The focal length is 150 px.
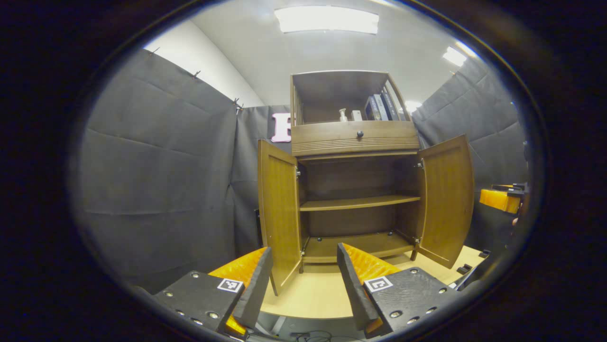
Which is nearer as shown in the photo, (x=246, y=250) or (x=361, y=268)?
(x=361, y=268)

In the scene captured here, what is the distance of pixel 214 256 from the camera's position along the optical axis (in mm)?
766

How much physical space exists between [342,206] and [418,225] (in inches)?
16.32

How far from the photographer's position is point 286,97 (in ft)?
9.25

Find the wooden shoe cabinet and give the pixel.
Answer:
(354, 142)

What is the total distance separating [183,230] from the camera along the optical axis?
63.1cm

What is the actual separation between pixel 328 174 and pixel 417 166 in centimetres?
53.3

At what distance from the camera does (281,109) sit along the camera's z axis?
1502 mm

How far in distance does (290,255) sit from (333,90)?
44.76 inches

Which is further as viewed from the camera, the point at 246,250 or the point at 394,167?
the point at 246,250

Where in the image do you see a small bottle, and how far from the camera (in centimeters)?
[343,114], 90.0 centimeters

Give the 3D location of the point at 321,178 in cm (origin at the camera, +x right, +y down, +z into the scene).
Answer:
(12.0, 4.2, 94.3)

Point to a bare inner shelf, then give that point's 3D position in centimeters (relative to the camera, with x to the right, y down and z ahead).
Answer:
[358, 204], at (24.3, 15.5, 61.1)

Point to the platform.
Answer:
(312, 295)

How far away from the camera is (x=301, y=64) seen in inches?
77.49

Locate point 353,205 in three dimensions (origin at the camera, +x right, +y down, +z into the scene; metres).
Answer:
(0.210, 0.154, 0.587)

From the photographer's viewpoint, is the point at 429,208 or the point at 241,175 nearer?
the point at 429,208

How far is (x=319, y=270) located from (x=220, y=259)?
2.381 feet

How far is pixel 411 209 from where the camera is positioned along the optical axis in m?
0.63

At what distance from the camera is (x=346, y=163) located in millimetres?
927

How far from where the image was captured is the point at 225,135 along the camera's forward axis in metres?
1.20
